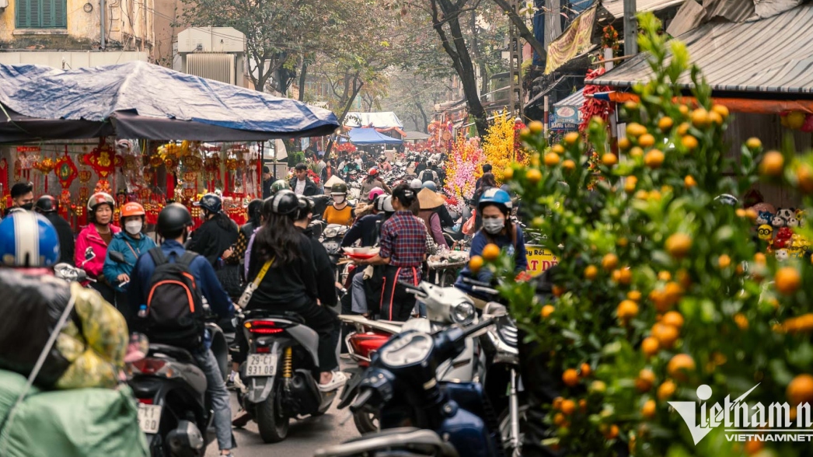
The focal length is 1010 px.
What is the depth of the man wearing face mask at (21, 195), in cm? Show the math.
Endpoints: (21, 181), (21, 208)
Real span ≈ 28.2 cm
Span in pixels = 208 - 181 = 27 px
Distance = focal length * real span / span in pixels = 1010 * 28.2 / 27 = 1054.9 cm
